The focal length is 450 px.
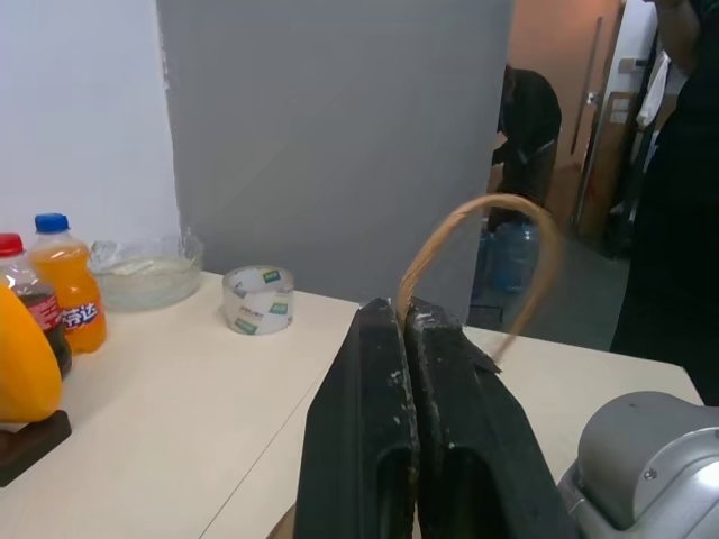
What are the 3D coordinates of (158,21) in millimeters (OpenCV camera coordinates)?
(-311, -389, 678)

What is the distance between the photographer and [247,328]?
0.542 metres

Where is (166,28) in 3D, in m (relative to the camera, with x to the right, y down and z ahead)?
(-0.299, -0.380, 0.681)

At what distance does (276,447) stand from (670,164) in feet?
2.874

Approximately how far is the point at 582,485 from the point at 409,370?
211 mm

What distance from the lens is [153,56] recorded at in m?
0.679

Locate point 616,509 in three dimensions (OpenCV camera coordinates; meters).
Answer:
(0.118, 0.110, 0.202)

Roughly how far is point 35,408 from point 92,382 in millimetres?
109

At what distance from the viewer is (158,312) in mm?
587

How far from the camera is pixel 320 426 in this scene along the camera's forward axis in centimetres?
6.2

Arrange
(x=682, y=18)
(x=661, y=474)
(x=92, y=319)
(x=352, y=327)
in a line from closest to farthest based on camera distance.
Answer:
1. (x=352, y=327)
2. (x=661, y=474)
3. (x=92, y=319)
4. (x=682, y=18)

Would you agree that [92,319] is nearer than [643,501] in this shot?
No

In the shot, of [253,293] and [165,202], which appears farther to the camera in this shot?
[165,202]

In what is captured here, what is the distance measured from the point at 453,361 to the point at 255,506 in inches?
12.35

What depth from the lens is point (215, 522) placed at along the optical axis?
0.310 m

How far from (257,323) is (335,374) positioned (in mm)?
487

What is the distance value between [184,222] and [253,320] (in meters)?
0.338

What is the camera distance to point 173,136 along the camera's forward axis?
0.736 meters

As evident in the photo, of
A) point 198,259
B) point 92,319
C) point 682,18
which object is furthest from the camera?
point 682,18

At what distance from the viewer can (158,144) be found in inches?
28.26

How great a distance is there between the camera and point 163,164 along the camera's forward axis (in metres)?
0.734

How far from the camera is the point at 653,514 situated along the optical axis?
0.189 metres

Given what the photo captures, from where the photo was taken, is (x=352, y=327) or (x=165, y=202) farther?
(x=165, y=202)
